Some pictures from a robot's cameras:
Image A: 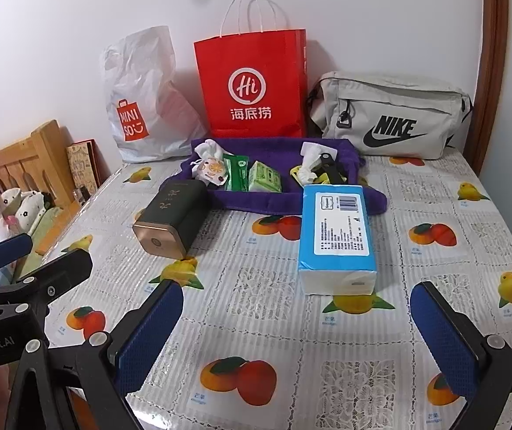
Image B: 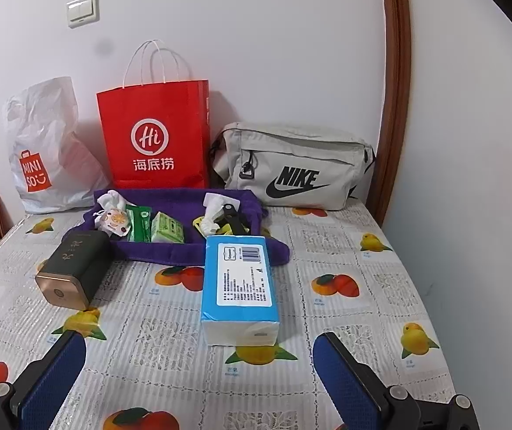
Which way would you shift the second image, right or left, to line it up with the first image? right
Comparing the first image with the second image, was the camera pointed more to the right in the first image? no
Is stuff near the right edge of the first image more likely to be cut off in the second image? no
